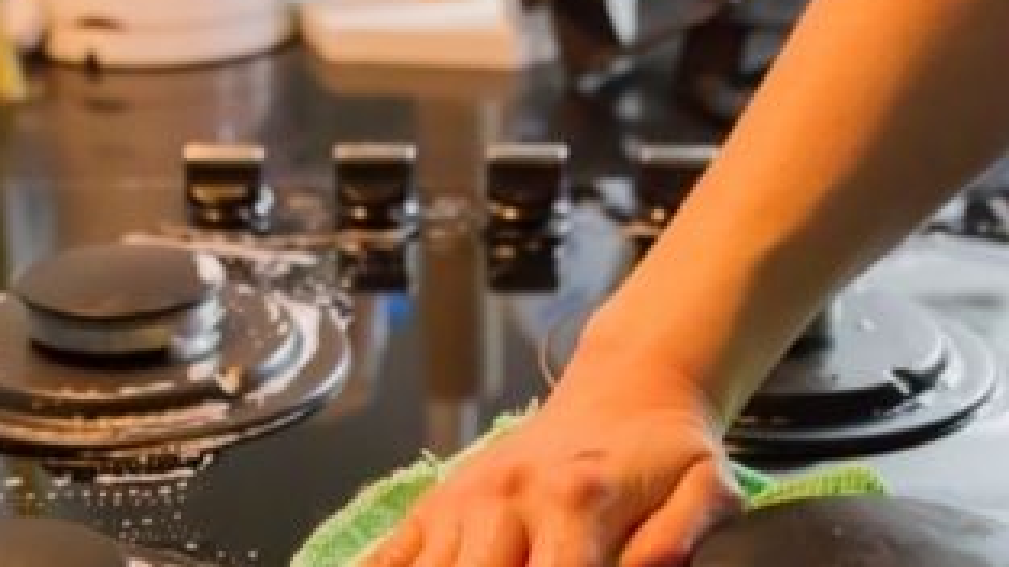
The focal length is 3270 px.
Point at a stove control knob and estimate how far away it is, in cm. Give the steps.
Location: (527, 188)
Endpoints: (523, 236), (530, 143)
Size in the image = sqrt((530 - 523)**2 + (236 - 143)**2) = 93 px
Real size ~ 3.5 cm
Distance from the camera = focal length * real size / size in the image = 3270 * 3.5 / 93 = 123.1 cm
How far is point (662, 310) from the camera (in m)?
0.977
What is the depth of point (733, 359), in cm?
97.9
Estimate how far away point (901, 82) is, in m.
0.975
